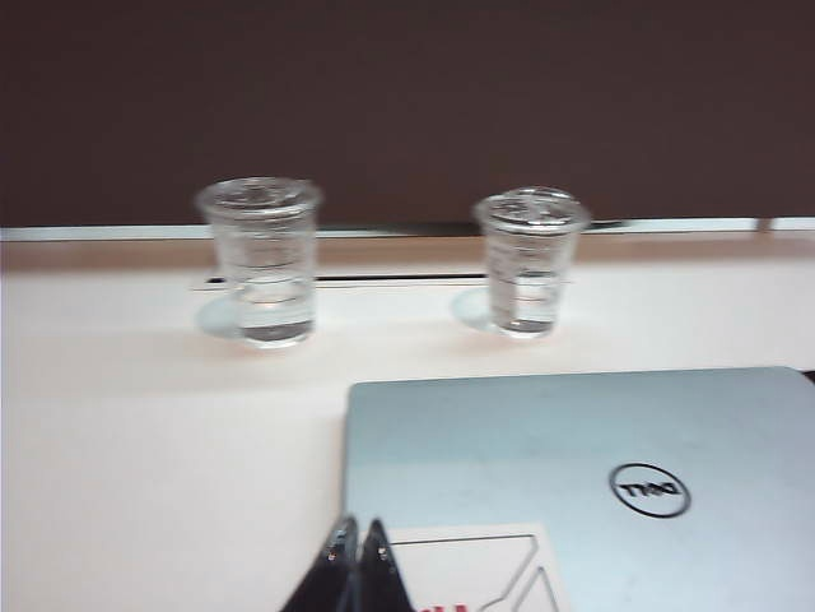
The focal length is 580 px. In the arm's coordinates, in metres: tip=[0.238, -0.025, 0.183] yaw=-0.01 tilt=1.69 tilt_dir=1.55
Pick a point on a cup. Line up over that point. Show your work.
Cup: pixel (261, 217)
Where the gripper would land: below the image
Gap right in the image ≈ -0.107 m
Gap up in the image ≈ 0.347 m
Image right, in the arm's axes = (cos(yaw), sin(yaw)) = (cos(-0.01), sin(-0.01)) = (1.000, -0.010)
Image up, in the arm's axes = (-sin(yaw), cos(yaw)) = (0.010, 1.000)
Move = gap right × image right + gap up × image up = -0.107 × (1.000, -0.010) + 0.347 × (0.010, 1.000) = (-0.104, 0.348) m
Goal = tip + move = (0.238, -0.025) + (-0.104, 0.348) = (0.134, 0.323) m
Length of the move = √((-0.104)² + 0.348²) = 0.363 m
Lined up before the move (within 0.02 m)? 0.363 ≥ 0.02, so no
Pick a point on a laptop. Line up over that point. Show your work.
Laptop: pixel (666, 481)
Where the gripper would land: below the image
Gap right in the image ≈ 0.143 m
Gap up in the image ≈ 0.186 m
Image right, in the arm's axes = (cos(yaw), sin(yaw)) = (cos(-0.01), sin(-0.01)) = (1.000, -0.010)
Image up, in the arm's axes = (-sin(yaw), cos(yaw)) = (0.010, 1.000)
Move = gap right × image right + gap up × image up = 0.143 × (1.000, -0.010) + 0.186 × (0.010, 1.000) = (0.145, 0.185) m
Goal = tip + move = (0.238, -0.025) + (0.145, 0.185) = (0.383, 0.160) m
Length of the move = √(0.145² + 0.185²) = 0.235 m
Lined up before the move (within 0.02 m)? 0.235 ≥ 0.02, so no
